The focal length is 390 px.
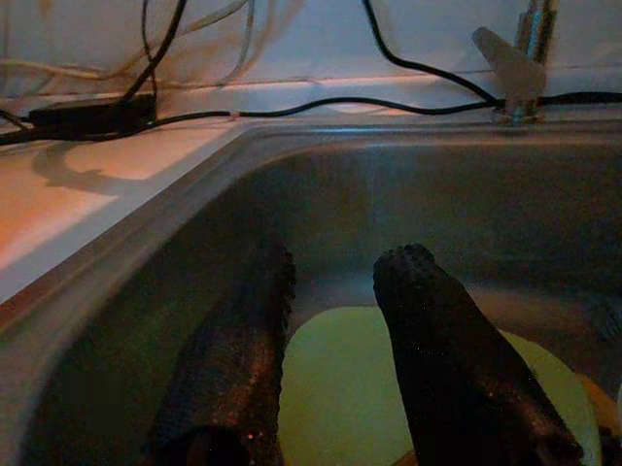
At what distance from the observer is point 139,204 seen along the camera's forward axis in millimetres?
264

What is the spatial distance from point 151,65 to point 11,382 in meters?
0.347

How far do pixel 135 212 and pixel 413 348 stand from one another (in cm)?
22.0

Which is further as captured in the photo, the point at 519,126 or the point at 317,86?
the point at 317,86

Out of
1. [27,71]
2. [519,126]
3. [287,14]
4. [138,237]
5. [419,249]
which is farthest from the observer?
[27,71]

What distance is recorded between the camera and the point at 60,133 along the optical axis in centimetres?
44.2

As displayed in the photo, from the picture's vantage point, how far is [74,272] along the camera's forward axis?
18.9cm

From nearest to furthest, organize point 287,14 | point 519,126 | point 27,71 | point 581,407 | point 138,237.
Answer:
1. point 138,237
2. point 581,407
3. point 519,126
4. point 287,14
5. point 27,71

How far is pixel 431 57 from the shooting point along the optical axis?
1.291 feet

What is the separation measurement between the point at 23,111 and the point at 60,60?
0.093m

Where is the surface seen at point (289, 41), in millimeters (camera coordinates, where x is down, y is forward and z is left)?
(-202, 422, 24)

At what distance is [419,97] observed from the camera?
40.3cm

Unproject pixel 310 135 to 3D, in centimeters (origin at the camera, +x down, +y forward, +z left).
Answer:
(-8.8, 37.4, 0.1)

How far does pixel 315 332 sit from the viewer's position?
1.195ft

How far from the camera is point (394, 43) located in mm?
394

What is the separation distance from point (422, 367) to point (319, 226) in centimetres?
29.9

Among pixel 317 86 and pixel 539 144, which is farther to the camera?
pixel 317 86

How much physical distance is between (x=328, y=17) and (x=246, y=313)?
40.6cm

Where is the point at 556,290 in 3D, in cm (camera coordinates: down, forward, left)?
(6.1, 36.7, -23.4)

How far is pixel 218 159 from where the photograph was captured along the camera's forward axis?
335mm

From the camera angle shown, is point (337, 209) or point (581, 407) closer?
point (581, 407)

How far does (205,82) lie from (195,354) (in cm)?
45.6

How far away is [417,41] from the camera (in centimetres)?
38.9
